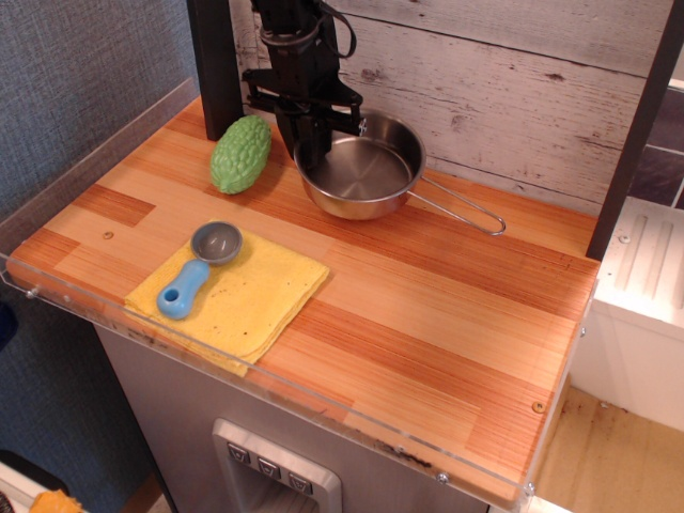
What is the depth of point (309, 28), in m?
0.44
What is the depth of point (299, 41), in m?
0.43
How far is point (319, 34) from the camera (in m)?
0.45
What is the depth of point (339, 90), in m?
0.46
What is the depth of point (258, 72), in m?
0.49
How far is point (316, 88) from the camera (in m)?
0.47
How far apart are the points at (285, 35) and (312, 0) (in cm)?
2.9
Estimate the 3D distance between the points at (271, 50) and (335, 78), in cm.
5.2
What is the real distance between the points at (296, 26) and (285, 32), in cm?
0.9
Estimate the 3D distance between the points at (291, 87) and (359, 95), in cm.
5.0
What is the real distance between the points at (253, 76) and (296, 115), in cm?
4.3
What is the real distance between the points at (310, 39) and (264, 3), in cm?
3.7
